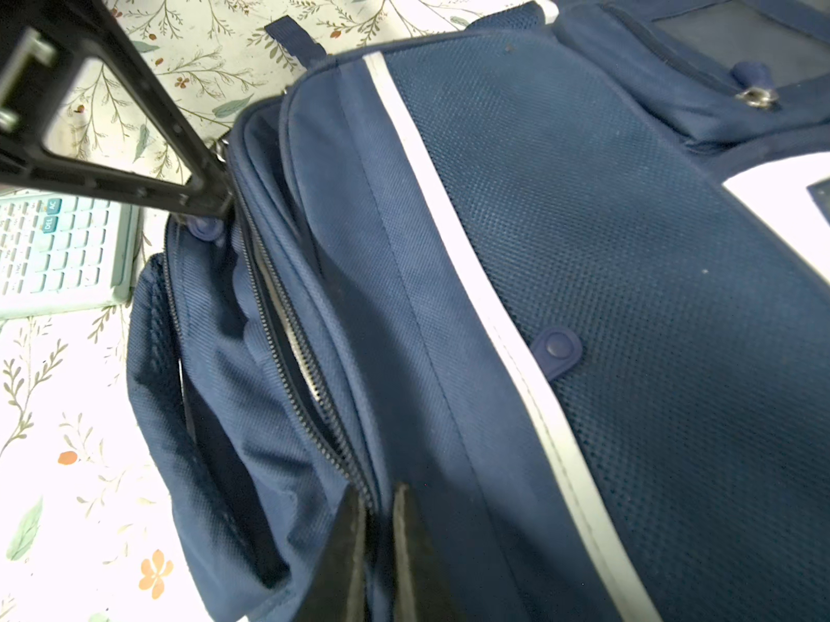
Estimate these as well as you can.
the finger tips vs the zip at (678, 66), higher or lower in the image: lower
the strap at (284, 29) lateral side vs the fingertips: left
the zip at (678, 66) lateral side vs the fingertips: right
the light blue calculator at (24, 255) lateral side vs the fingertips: left
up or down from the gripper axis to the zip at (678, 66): up
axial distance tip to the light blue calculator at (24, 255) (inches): 5.8
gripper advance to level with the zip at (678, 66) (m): 0.149
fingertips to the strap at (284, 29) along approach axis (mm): 310
